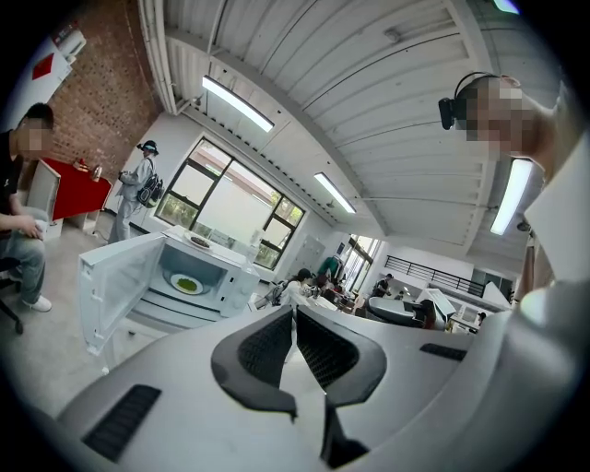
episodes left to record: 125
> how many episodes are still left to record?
125 episodes
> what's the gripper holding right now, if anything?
nothing, it's empty
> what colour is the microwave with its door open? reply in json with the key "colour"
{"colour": "white"}
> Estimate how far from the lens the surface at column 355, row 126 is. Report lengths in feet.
4.6 feet
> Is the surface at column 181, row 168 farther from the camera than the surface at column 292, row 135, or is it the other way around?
the surface at column 181, row 168
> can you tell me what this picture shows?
it's a fisheye view over a gripper in a bright workshop-like room, with an open white microwave holding a plate of something green, and several people around.
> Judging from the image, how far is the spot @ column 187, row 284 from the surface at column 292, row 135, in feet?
8.4 feet
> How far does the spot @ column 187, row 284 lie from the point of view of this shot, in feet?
1.8 feet
